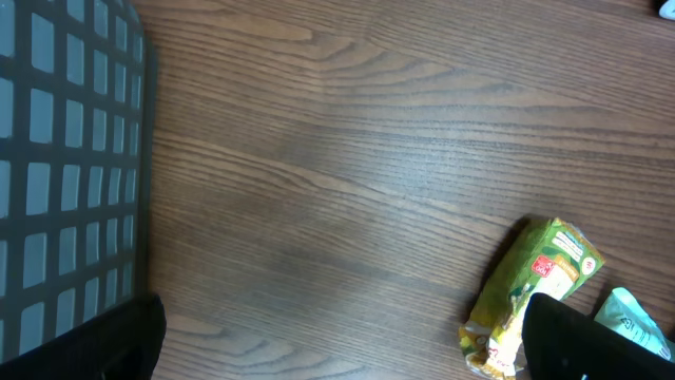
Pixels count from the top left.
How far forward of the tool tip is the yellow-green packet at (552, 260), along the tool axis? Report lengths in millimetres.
~144 mm
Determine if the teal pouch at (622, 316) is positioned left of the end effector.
nope
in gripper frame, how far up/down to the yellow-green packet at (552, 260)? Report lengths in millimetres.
92 mm down
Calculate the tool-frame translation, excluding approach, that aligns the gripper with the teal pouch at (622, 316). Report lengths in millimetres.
249 mm right; 156 mm down
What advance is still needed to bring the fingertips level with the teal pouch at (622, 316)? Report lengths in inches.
~5.8 in
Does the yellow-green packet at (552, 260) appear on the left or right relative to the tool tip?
right
